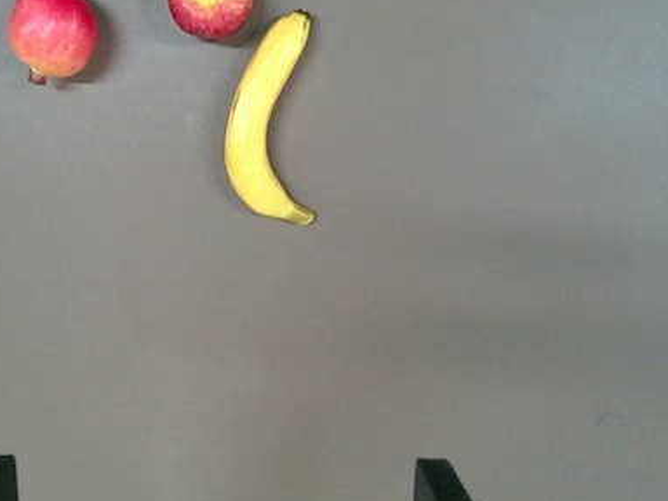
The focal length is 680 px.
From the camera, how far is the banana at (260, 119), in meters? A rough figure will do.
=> 0.60 meters
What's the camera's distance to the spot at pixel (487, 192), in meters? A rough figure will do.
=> 0.65 meters
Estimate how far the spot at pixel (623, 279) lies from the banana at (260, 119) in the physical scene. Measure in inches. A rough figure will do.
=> 15 inches
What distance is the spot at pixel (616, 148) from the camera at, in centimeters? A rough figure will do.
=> 65 centimeters
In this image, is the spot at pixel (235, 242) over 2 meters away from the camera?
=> nope
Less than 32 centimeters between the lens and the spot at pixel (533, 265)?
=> nope
